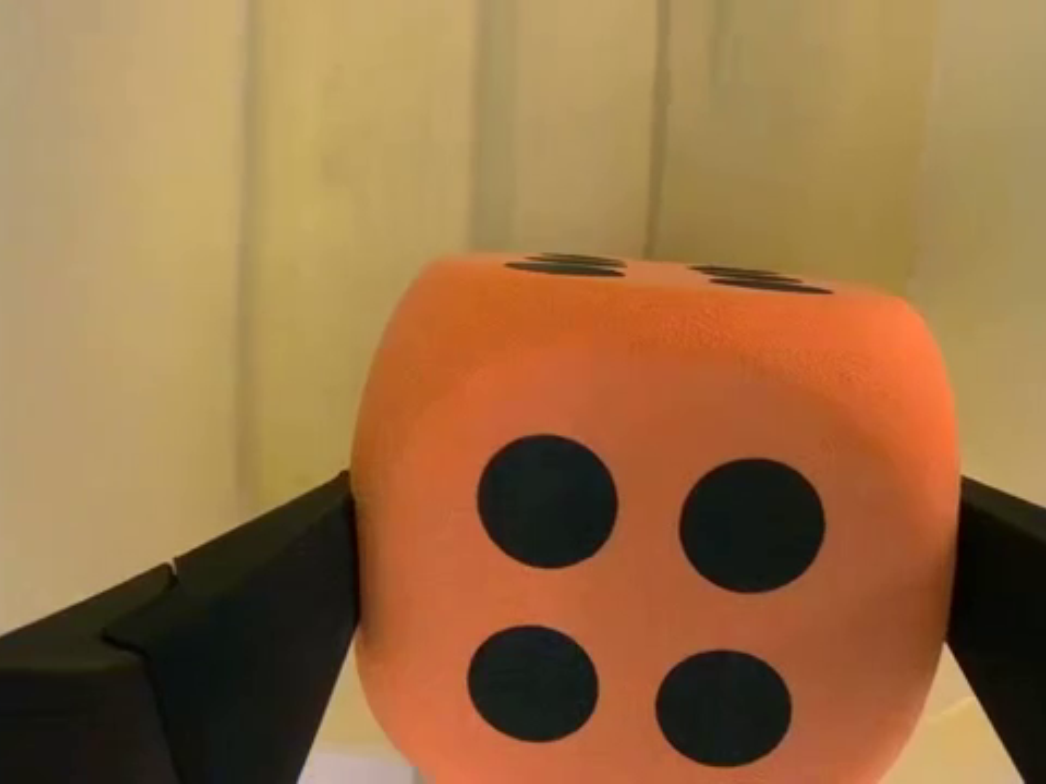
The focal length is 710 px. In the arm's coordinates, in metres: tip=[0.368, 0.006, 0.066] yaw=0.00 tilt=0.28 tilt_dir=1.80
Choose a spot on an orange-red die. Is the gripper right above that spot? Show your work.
Orange-red die: pixel (659, 471)
Going straight down, the gripper lands at: (652, 513)
Error right in the picture ~ 0.000 m
Error up in the picture ~ 0.011 m
Picture right, in the arm's axes = (cos(yaw), sin(yaw)) = (cos(0.00), sin(0.00)) = (1.000, 0.000)
Picture up, in the arm's axes = (-sin(yaw), cos(yaw)) = (0.000, 1.000)
Move = error right * picture right + error up * picture up = 0.000 * (1.000, 0.000) + 0.011 * (0.000, 1.000) = (0.000, 0.011) m
New position = tip + move = (0.368, 0.006) + (0.000, 0.011) = (0.368, 0.017) m
Length of the move = sqrt(0.000**2 + 0.011**2) = 0.011 m
Lined up (within 0.02 m)? 0.011 < 0.02, so yes
